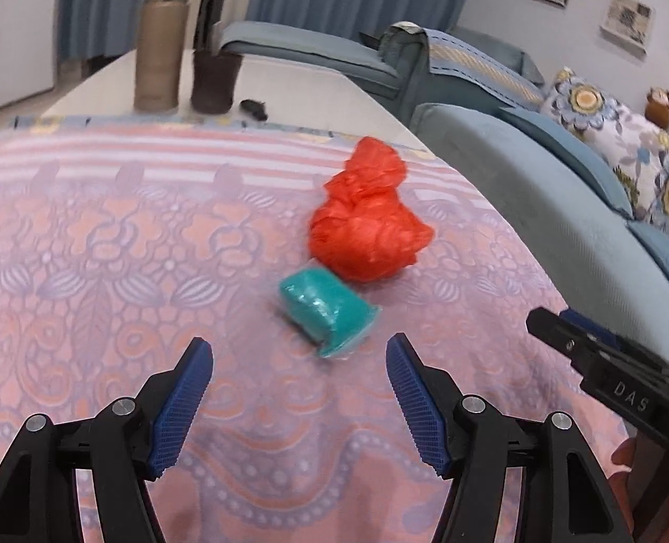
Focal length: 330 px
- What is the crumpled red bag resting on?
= The pink patterned tablecloth
- Checking: how far is the dark cup at (213, 80) from my camera right now, in inches? Digits only.
= 15
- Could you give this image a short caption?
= Grippers approach two bright plastic-wrapped items on a patterned tablecloth.
- How far away does the point at (218, 452) sit from the point where this was shot, in inches? Digits only.
= 5
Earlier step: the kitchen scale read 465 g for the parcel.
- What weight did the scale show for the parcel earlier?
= 465 g
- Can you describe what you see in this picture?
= Black gripper jaws with blue ribbed pads reach over a table with a pink patterned cloth, where a crumpled red bag and a small teal packet lie, with a grey-blue sofa behind.
